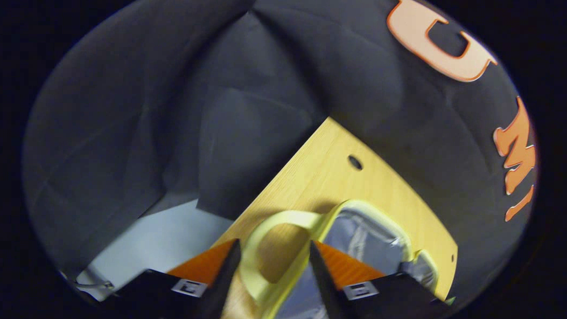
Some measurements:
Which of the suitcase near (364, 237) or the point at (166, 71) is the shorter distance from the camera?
suitcase near (364, 237)
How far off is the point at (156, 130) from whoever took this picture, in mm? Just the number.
423
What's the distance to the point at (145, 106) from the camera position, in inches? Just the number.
12.8
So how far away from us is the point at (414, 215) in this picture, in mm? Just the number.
410
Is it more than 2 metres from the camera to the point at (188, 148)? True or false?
false
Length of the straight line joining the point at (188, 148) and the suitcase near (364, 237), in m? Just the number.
0.673
